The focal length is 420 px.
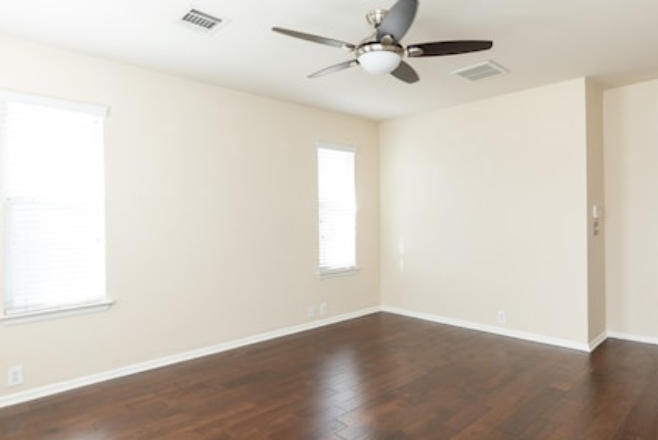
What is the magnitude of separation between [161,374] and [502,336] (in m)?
3.57

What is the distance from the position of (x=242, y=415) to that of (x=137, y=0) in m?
2.86

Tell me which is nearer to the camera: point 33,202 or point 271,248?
point 33,202

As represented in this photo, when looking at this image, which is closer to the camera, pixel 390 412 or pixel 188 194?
pixel 390 412

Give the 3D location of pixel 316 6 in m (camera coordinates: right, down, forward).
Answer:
(-0.07, -1.39, 2.79)

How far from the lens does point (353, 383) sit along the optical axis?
3.54 meters

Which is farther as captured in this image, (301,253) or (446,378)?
(301,253)

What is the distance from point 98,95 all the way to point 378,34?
2.65 metres

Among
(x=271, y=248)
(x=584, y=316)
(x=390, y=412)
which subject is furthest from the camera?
(x=271, y=248)

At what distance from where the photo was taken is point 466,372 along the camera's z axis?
12.1 feet

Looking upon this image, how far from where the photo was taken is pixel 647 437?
8.08 ft

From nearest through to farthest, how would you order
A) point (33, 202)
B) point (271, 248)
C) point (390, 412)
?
1. point (390, 412)
2. point (33, 202)
3. point (271, 248)

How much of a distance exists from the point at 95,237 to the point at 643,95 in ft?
18.2

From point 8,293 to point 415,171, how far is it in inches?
177

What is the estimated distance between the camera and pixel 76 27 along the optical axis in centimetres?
320

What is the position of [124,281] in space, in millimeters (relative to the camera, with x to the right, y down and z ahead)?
(-1811, 548, 3953)

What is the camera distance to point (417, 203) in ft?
18.9

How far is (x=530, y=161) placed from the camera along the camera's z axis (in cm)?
458

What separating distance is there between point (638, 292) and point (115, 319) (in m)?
5.23

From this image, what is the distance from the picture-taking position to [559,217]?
171 inches

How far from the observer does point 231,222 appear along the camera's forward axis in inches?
183

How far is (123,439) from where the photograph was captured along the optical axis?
2.80 meters

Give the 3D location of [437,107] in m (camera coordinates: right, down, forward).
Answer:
(1.41, -1.44, 5.36)
